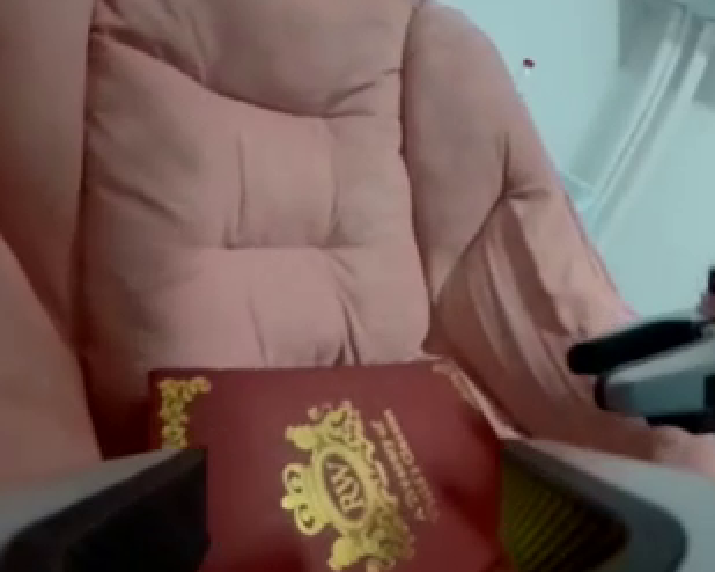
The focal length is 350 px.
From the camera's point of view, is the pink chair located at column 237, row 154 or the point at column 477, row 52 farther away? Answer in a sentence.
The point at column 477, row 52 is the more distant one.
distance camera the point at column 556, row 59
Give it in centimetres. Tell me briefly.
149.9 cm or so.
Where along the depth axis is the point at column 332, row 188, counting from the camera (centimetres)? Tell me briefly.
35.9 cm or so.
